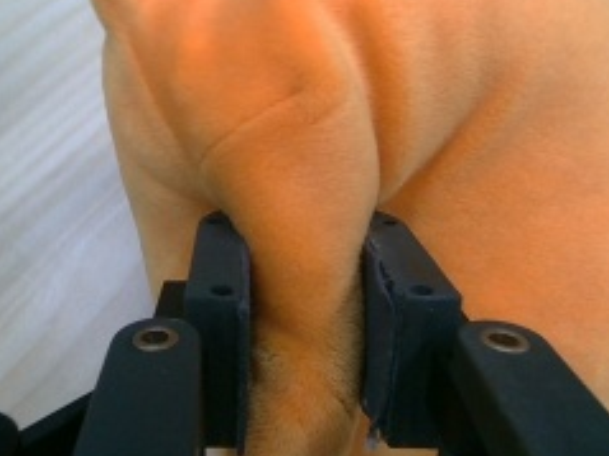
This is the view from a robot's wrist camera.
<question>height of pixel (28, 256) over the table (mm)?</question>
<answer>0 millimeters</answer>
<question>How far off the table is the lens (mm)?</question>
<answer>157 millimeters</answer>
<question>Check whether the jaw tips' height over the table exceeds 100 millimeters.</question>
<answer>no</answer>
